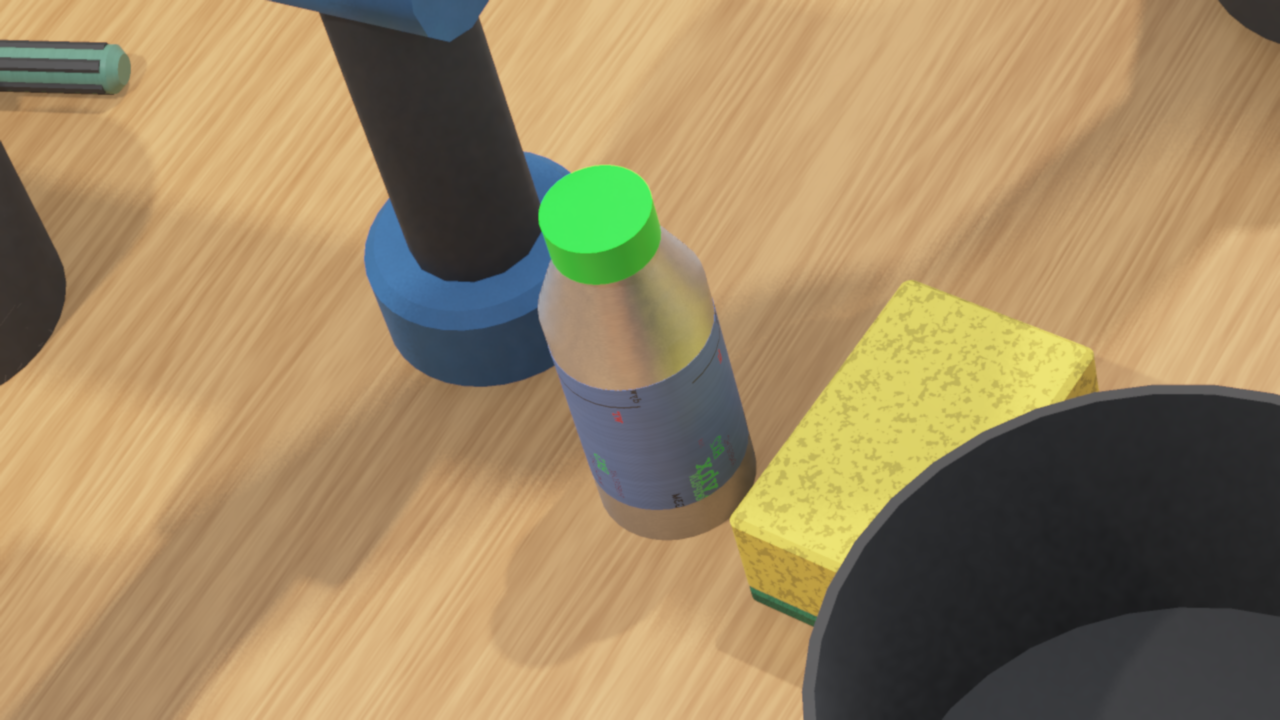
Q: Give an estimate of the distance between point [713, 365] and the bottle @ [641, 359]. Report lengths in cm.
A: 2.9
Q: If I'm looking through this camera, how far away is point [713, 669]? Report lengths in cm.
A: 91.5
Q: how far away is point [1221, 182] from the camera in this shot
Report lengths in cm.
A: 98.7
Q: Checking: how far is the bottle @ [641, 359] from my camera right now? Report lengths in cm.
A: 88.1
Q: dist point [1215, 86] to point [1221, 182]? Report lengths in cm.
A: 3.8
